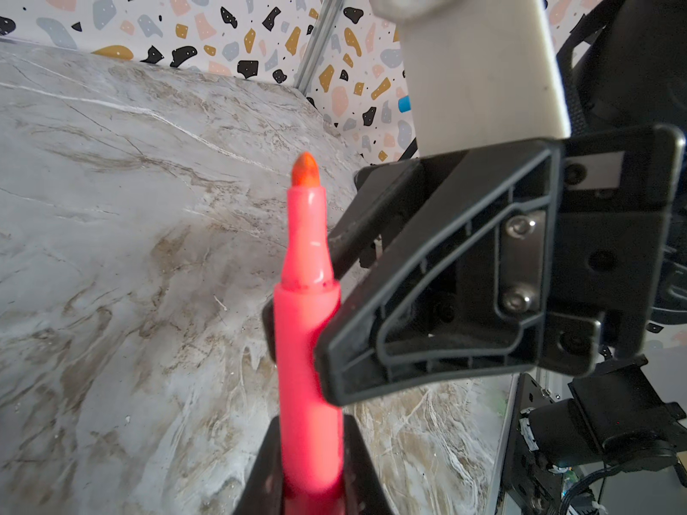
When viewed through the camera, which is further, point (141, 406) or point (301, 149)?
point (301, 149)

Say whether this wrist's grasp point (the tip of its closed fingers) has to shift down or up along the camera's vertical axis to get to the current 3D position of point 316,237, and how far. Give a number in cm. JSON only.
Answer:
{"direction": "up", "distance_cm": 5.7}

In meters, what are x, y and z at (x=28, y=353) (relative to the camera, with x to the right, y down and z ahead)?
(-0.206, 0.059, 0.170)

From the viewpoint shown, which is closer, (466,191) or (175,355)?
(466,191)

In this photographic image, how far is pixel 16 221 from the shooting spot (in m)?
0.210

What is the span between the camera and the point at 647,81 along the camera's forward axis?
0.415 feet

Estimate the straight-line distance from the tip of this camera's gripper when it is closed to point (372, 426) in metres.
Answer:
0.214

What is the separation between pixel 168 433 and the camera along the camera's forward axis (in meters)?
0.187

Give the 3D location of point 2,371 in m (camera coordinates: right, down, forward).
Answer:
(-0.211, 0.065, 0.158)

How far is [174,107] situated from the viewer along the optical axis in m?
0.411

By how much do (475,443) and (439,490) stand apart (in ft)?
0.283

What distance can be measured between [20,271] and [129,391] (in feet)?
0.388

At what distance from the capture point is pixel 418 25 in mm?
100

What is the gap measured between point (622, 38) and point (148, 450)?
0.317 metres

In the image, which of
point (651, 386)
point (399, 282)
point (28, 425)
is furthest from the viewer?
point (651, 386)

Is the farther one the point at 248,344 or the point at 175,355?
the point at 248,344

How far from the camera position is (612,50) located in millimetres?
133

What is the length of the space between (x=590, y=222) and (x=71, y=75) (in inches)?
20.47

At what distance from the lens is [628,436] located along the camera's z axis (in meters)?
0.301

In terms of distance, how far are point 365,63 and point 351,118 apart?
0.365 feet

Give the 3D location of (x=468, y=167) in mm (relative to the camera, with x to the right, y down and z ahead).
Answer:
(38, -26, 95)

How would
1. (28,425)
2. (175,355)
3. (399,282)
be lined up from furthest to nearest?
(175,355) > (28,425) > (399,282)

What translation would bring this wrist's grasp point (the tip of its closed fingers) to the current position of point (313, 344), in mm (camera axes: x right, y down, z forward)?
(2, -36, -33)

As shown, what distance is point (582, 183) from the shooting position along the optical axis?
0.310ft

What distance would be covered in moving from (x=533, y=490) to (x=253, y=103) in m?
0.683

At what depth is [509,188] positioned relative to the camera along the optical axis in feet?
0.278

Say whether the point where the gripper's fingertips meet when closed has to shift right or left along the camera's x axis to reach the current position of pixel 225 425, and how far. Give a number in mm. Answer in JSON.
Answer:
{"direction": "left", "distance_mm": 82}
